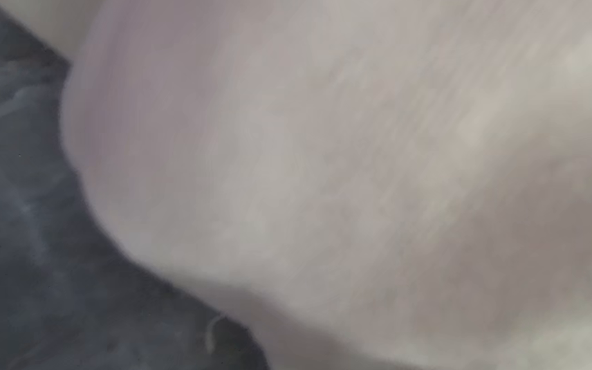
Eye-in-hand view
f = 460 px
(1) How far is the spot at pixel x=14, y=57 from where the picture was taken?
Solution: Somewhere near 106 mm.
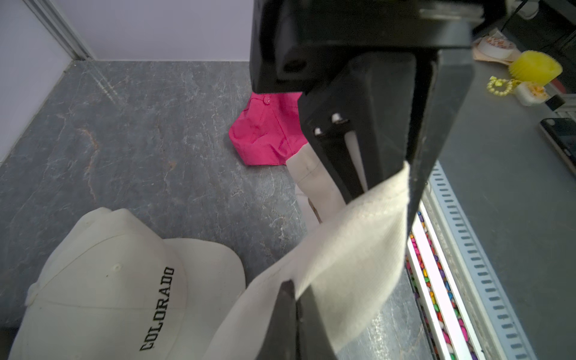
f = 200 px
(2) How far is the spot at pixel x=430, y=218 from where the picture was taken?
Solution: Somewhere near 368 mm.
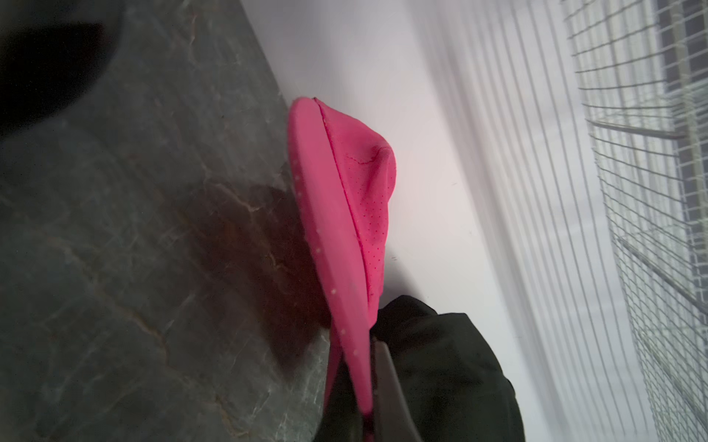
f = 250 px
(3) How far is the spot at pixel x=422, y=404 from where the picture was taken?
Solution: Somewhere near 203 mm.
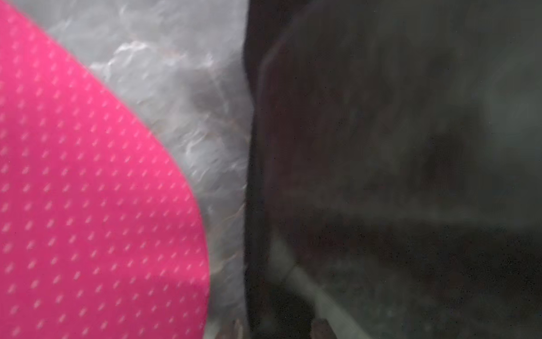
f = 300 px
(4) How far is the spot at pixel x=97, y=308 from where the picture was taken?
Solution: Somewhere near 91 mm.
